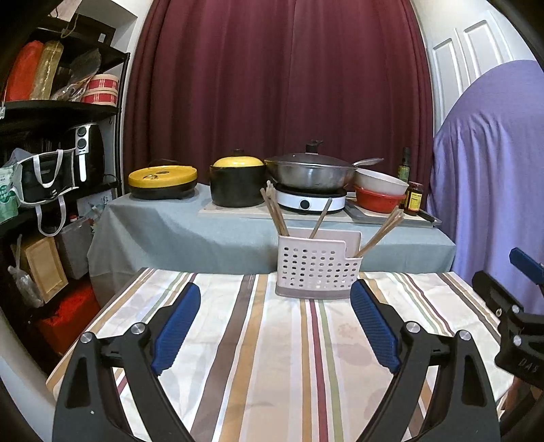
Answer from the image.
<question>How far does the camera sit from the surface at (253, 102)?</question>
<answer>~93.2 centimetres.</answer>
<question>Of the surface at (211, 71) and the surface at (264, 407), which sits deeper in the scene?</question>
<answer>The surface at (211, 71).</answer>
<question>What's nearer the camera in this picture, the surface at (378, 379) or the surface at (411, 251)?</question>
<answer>The surface at (378, 379).</answer>
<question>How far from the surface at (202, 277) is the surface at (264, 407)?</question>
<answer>~37.0 centimetres.</answer>
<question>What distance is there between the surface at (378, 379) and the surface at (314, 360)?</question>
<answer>~11.6 centimetres.</answer>
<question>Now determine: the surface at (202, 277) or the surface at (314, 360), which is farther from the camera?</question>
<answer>The surface at (202, 277).</answer>
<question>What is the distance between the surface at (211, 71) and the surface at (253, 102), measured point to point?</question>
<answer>~31.9 centimetres.</answer>
